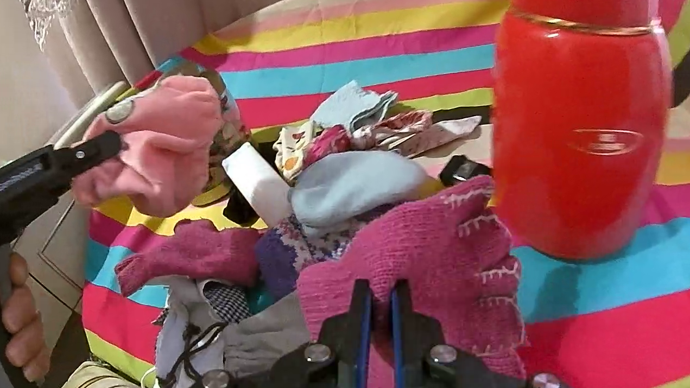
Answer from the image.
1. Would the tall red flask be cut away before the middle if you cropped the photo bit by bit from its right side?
Yes
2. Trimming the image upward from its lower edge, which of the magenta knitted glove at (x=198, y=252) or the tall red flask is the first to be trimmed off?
The magenta knitted glove
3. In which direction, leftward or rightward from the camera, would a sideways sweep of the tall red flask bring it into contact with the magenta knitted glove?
Leftward
